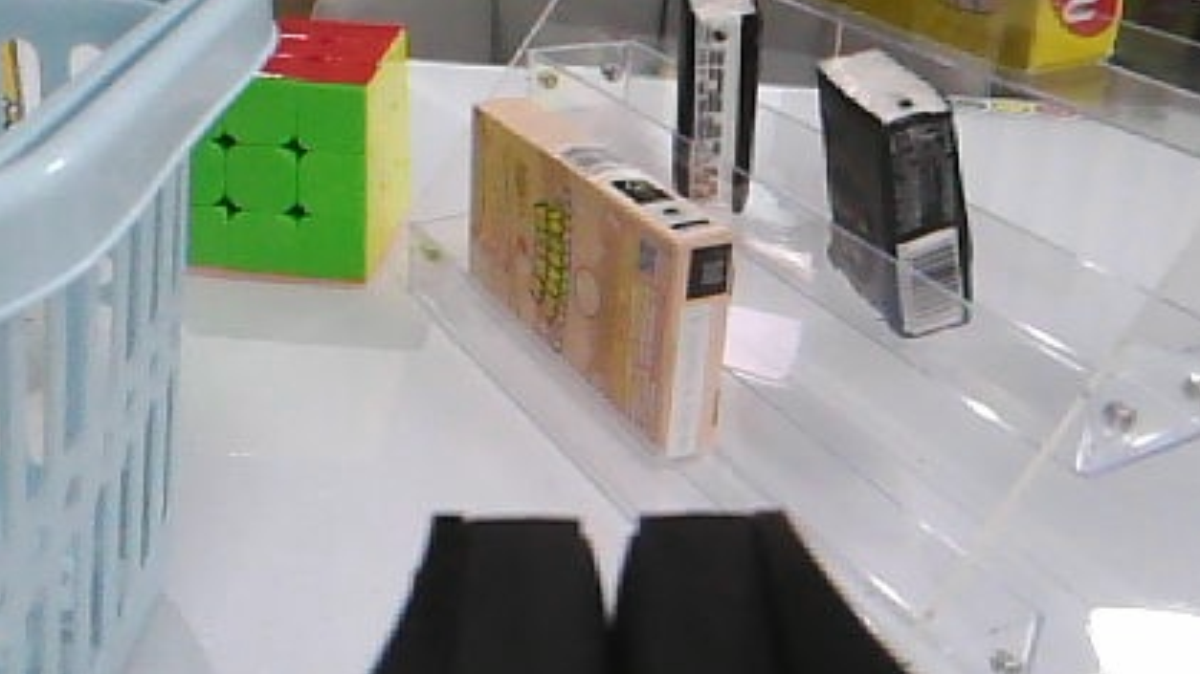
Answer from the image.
Operator: Give an estimate of the overall length of the small blackish tissue pack. Use centimetres.
Robot: 8.3
